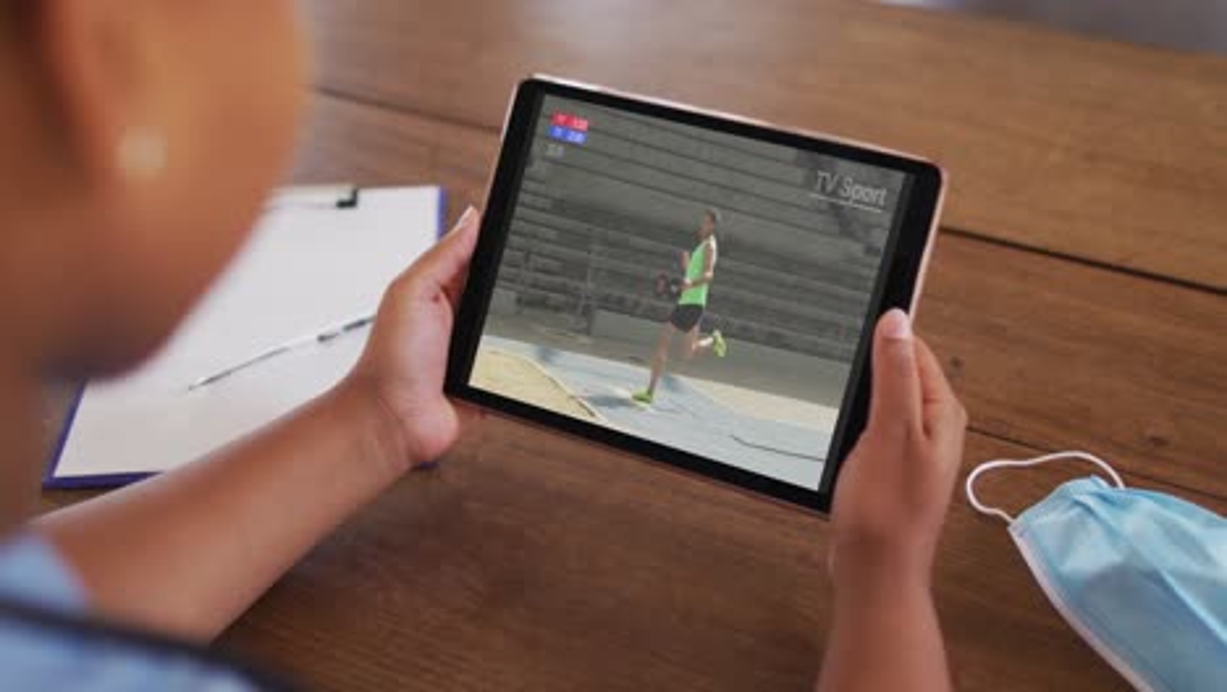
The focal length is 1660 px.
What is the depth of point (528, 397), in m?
0.944
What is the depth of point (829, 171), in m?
0.918
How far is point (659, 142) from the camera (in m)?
0.945
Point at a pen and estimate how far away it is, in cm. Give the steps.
Pixel: (284, 349)
Edge pixels: (190, 386), (373, 315)
Size in the image = √((373 − 190)² + (386 − 315)²) = 196 px
Actual size ≈ 12.3 cm
Depth = focal length × actual size ÷ size in the image = 1660 × 12.3 ÷ 196 = 104.2 cm
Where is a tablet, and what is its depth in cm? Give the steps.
Pixel: (688, 281)
Edge pixels: (478, 255), (913, 313)
Size in the image = √((913 − 478)² + (313 − 255)²) = 439 px
Actual size ≈ 24.5 cm
Depth = focal length × actual size ÷ size in the image = 1660 × 24.5 ÷ 439 = 92.6 cm
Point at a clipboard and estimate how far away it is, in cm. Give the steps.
Pixel: (253, 318)
Edge pixels: (43, 486), (436, 187)
Size in the image = √((436 − 43)² + (486 − 187)²) = 494 px
Actual size ≈ 31.0 cm
Depth = focal length × actual size ÷ size in the image = 1660 × 31.0 ÷ 494 = 104.2 cm
